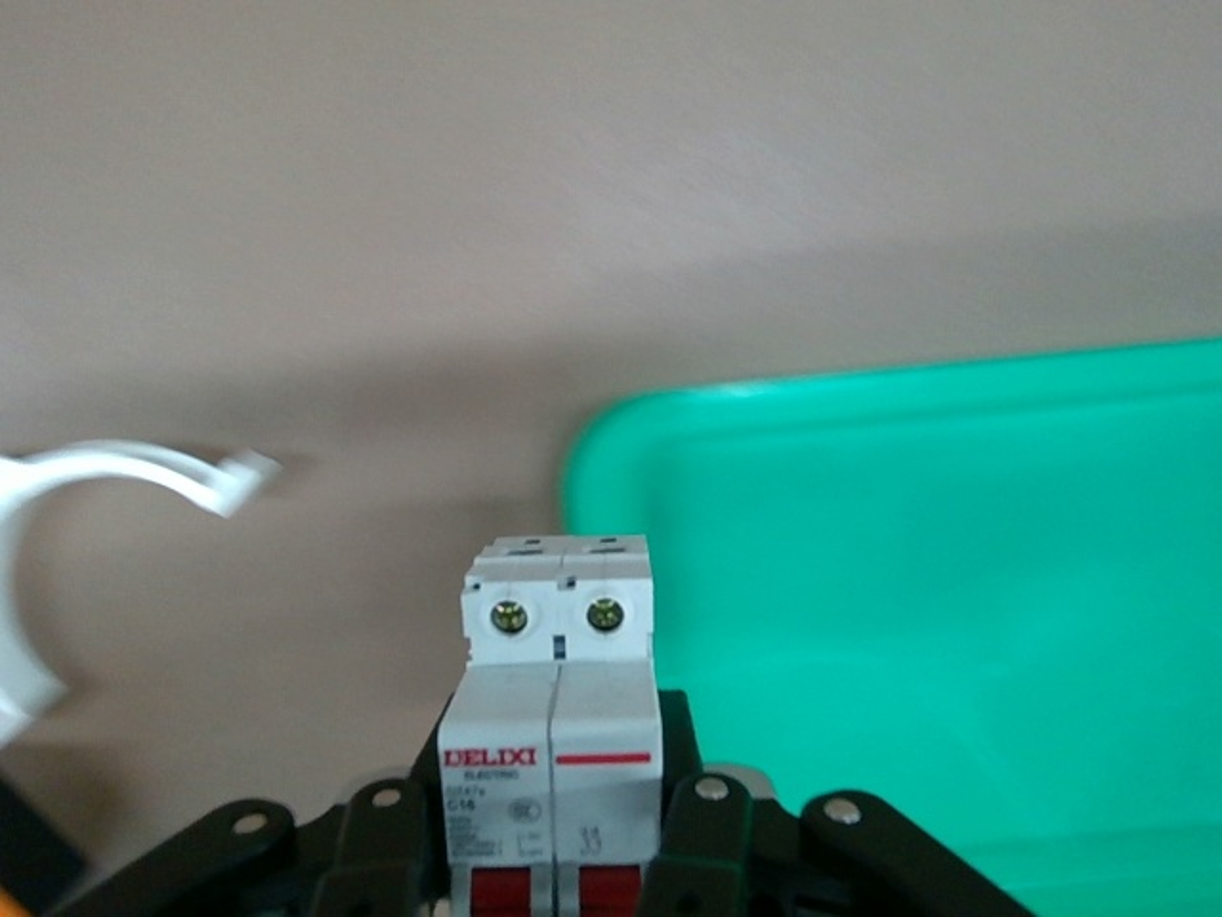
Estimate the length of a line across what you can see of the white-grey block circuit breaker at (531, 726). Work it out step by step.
Actual size ≈ 3.5 cm
Endpoints: (442, 726), (659, 726)
Size in pixels = 659 - 442 = 217 px
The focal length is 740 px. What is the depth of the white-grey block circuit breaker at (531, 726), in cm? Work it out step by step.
Distance from the camera = focal length · actual size / size in pixels = 740 · 3.5 / 217 = 11.9 cm
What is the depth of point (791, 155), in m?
0.255
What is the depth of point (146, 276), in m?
0.257
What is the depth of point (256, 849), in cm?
10.2
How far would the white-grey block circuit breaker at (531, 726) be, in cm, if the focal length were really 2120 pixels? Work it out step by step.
Distance from the camera = focal length · actual size / size in pixels = 2120 · 3.5 / 217 = 34.2 cm
